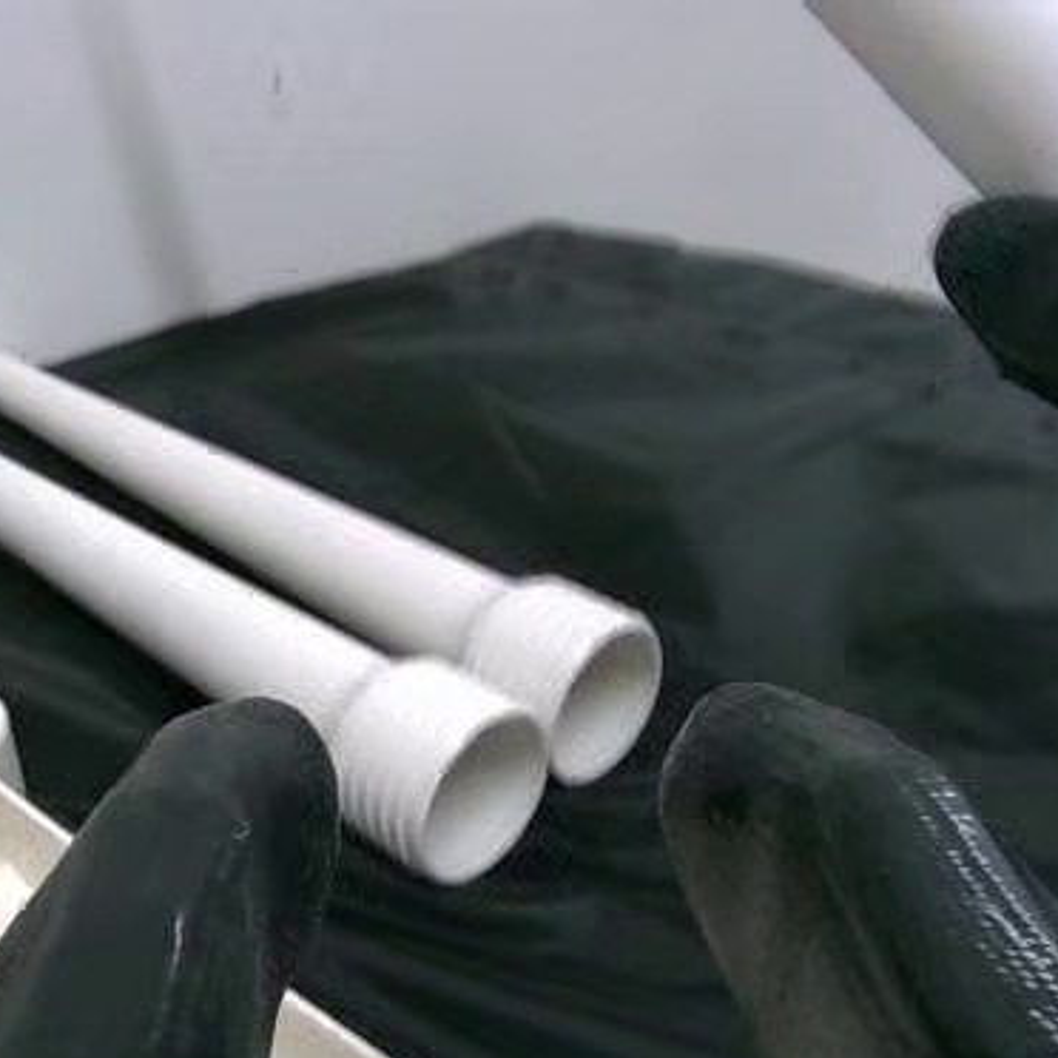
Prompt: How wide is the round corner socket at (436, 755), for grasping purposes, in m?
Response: 0.050 meters

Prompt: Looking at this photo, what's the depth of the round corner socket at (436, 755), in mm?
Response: 247 millimeters

